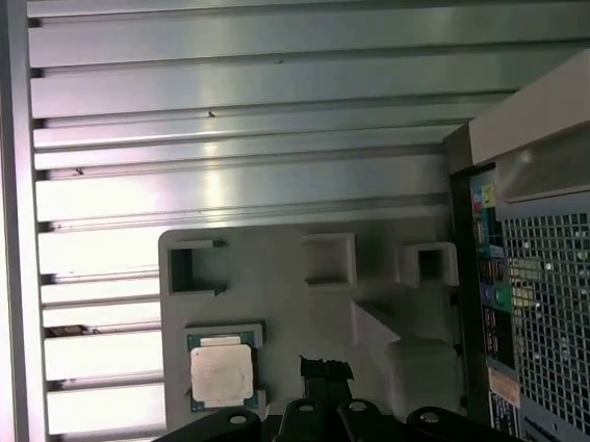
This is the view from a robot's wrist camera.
<question>what is distance of point x=536, y=198 to the camera
(in centimetres) Reply in plain English.</question>
<answer>Point x=536, y=198 sits about 22.7 centimeters away.</answer>
<question>Distance of point x=226, y=14 relative to point x=191, y=20, in centimetres? Reply in plain English.</question>
<answer>Close to 2.7 centimeters.</answer>
<question>From this vantage point, how far off is point x=226, y=14, in centimetres? Reply in plain English.</question>
<answer>32.4 centimeters.</answer>
<question>Tell me how far into the scene point x=131, y=407 sits, measured from the camera. (in centimetres) Reply in plain English.</question>
<answer>30.9 centimeters from the camera.</answer>
<question>Give me the range from the camera to point x=199, y=226. (in centimetres) Reply in plain English.</question>
<answer>The camera is 31.6 centimeters from point x=199, y=226.</answer>
<question>What is the depth value of point x=357, y=369, in centimetres? Reply in plain English.</question>
<answer>That's 30.7 centimeters.</answer>
<question>the depth at point x=538, y=28, in centimetres? Reply in plain English.</question>
<answer>I'd say 33.1 centimeters.</answer>
<question>the depth at point x=191, y=20, in centimetres? Reply in plain English.</question>
<answer>Somewhere near 32.3 centimeters.</answer>
